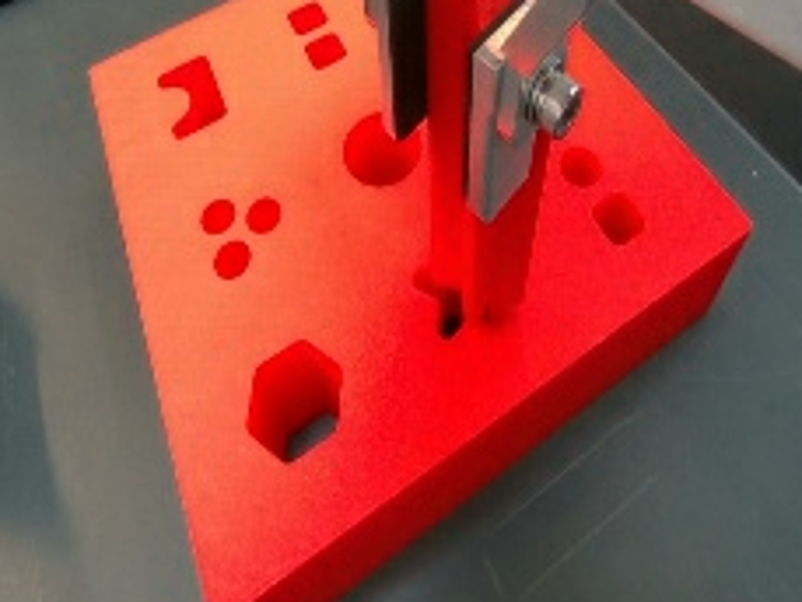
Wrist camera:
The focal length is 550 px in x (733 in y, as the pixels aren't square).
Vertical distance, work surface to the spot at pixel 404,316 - 4.9 cm
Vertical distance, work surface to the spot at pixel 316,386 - 2.3 cm
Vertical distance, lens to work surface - 22.8 cm
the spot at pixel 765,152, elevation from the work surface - 0.0 cm
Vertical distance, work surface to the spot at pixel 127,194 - 4.9 cm
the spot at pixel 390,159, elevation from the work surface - 2.8 cm
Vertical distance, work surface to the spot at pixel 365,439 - 4.9 cm
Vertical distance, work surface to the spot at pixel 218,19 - 4.9 cm
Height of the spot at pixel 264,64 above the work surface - 4.9 cm
